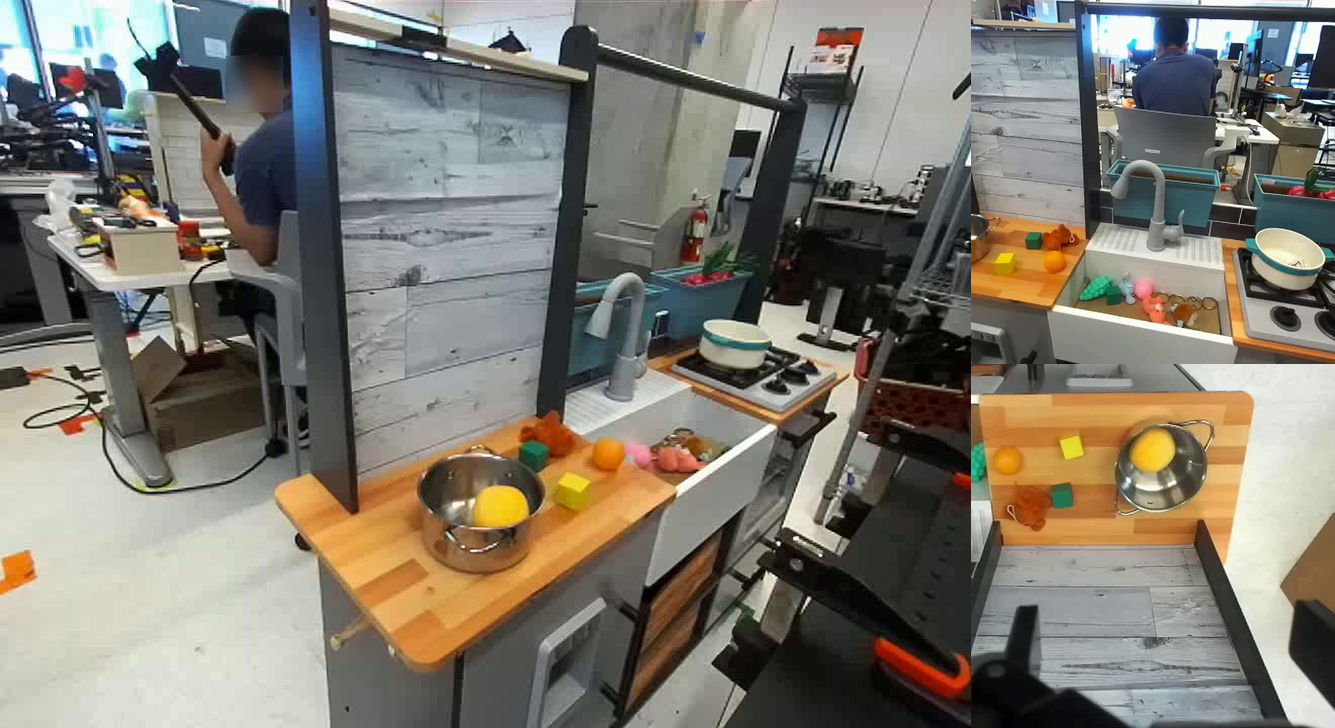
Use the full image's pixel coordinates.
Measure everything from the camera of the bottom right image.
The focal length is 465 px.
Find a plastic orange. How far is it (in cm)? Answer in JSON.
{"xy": [1007, 460], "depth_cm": 69.0}
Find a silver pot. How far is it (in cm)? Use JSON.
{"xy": [1190, 481], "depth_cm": 70.2}
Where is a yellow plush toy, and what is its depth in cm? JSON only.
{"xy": [1153, 450], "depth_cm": 66.5}
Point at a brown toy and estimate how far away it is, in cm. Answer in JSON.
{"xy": [1031, 507], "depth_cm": 71.9}
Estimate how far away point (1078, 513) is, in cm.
74.9
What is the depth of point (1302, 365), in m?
1.106
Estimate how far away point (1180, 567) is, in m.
0.725
